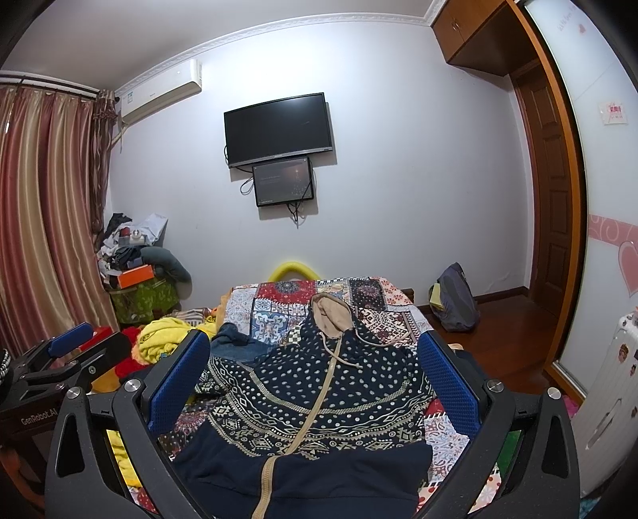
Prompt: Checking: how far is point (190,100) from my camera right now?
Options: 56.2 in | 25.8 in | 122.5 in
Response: 56.2 in

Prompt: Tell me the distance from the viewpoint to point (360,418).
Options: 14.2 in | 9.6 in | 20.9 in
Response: 14.2 in

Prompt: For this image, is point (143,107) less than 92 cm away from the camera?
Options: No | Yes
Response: No

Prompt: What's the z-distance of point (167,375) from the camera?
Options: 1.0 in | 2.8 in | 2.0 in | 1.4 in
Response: 2.8 in

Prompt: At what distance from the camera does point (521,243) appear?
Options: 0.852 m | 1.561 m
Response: 1.561 m

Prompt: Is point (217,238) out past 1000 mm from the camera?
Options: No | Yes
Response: Yes

